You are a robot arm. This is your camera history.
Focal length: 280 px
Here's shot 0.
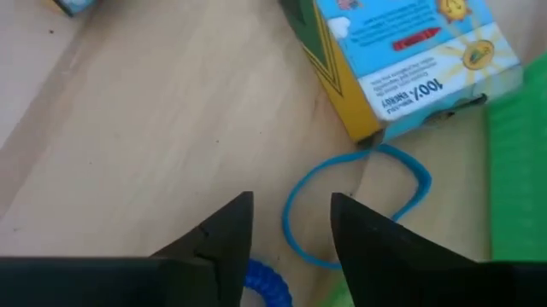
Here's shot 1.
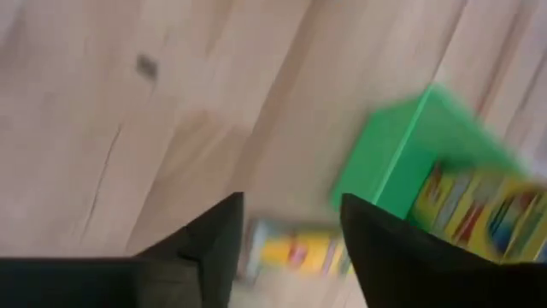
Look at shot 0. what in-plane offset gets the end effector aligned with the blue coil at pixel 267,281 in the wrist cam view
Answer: 0.012 m left, 0.027 m down.
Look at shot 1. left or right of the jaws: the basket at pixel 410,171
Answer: Right.
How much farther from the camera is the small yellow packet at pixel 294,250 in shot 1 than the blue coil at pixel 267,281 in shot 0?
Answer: 0.096 m.
